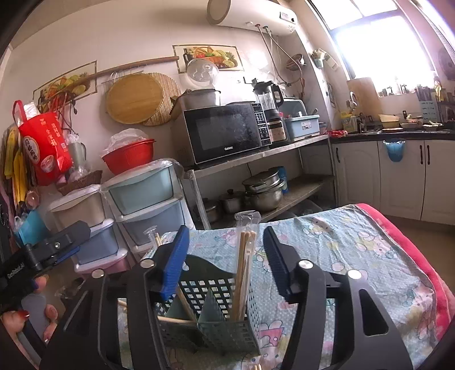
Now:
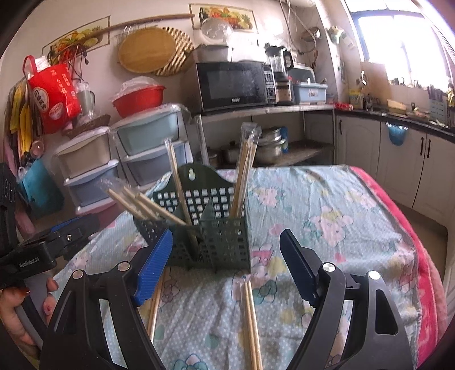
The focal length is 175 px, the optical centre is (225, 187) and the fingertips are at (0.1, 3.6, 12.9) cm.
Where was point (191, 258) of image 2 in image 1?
[196, 345]
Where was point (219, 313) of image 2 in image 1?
out of view
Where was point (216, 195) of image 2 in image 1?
[215, 286]
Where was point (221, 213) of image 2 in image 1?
[223, 300]
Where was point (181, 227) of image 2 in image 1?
[180, 325]
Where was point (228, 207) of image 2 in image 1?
[230, 295]
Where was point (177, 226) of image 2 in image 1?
[175, 324]
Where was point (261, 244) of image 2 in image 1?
[270, 321]
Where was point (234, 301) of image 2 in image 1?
out of view
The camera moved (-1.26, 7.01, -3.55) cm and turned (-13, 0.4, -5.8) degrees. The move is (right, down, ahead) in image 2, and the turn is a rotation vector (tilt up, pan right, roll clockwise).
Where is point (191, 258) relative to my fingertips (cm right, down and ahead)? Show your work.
Match in image 1: (196, 345)
Lens distortion: too large to triangulate
Estimated depth: about 26.1 cm
Right of the camera: about -5.5 cm
Down from the camera: about 11.5 cm
Offset = (right, down, depth) - fingertips = (-5.5, 11.5, 26.1) - (0.1, 3.6, 12.9) = (-5.6, 7.9, 13.2) cm
Between the fingers? no
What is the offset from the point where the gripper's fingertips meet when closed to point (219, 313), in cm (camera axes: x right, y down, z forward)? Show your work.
Match in image 1: out of view, so can't triangulate
Estimated depth: about 18.8 cm
Right of the camera: about -0.9 cm
Down from the camera: about 16.7 cm
Offset = (right, down, depth) - fingertips = (-0.9, 16.7, 18.8) - (0.1, 3.6, 12.9) = (-1.0, 13.1, 5.9) cm
Between the fingers? no
